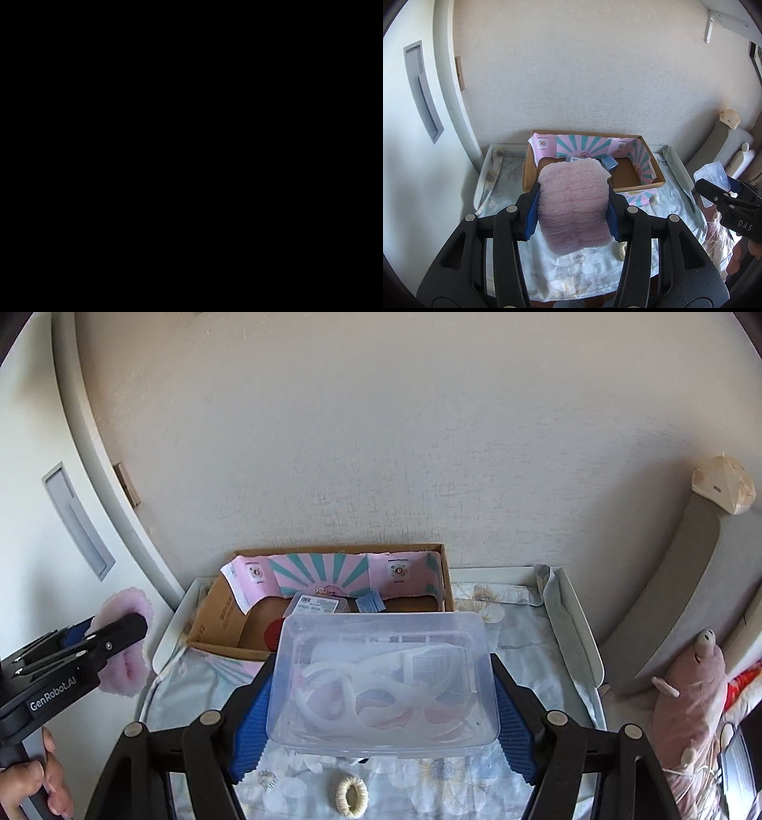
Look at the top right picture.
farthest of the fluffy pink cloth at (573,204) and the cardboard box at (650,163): The cardboard box.
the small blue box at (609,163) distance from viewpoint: 16.3 in.
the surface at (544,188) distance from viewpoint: 4.2 in.
